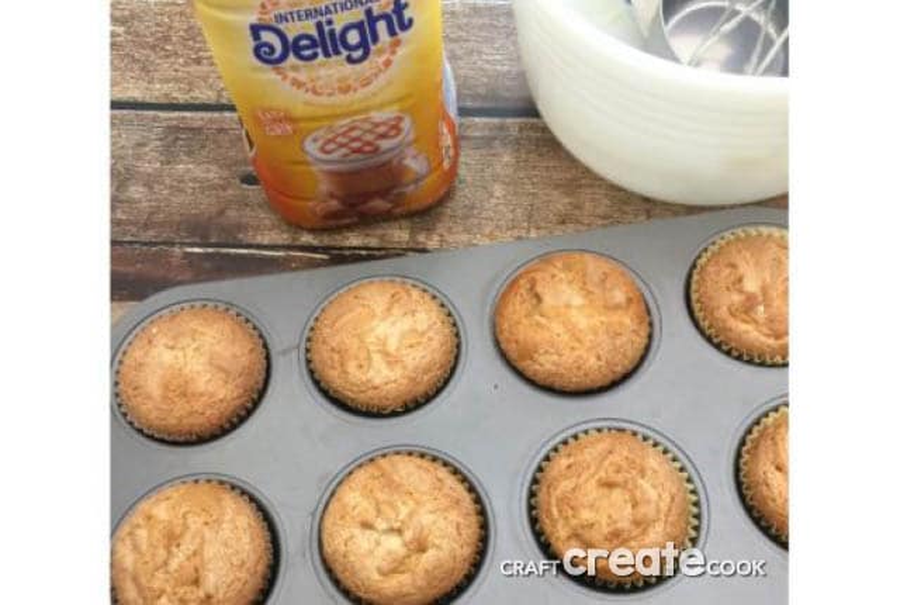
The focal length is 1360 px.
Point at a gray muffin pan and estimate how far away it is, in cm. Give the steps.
Location: (483, 417)
Opposite edges: (111, 422), (786, 394)
Span in pixels = √((786 - 111)² + (422 - 394)²) = 676 px
True span ≈ 28.8 cm
Distance = focal length × true span / span in pixels = 1360 × 28.8 / 676 = 57.9 cm
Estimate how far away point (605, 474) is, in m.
0.56
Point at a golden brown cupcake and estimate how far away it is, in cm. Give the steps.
Location: (613, 498)
Opposite edges: (533, 490), (695, 510)
Span in pixels = √((695 - 533)² + (510 - 490)²) = 163 px
True span ≈ 6.7 cm
Distance = focal length × true span / span in pixels = 1360 × 6.7 / 163 = 55.9 cm
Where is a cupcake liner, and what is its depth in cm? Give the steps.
Location: (594, 578)
Opposite edges: (532, 481), (696, 538)
Span in pixels = √((696 - 532)² + (538 - 481)²) = 174 px
True span ≈ 7.2 cm
Distance = focal length × true span / span in pixels = 1360 × 7.2 / 174 = 56.3 cm
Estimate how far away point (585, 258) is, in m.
0.60
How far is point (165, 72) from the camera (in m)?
0.68
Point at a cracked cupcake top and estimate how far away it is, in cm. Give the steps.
Location: (573, 322)
Opposite edges: (495, 314), (650, 329)
Span in pixels = √((650 - 495)² + (329 - 314)²) = 156 px
True span ≈ 6.7 cm
Distance = focal length × true span / span in pixels = 1360 × 6.7 / 156 = 58.4 cm
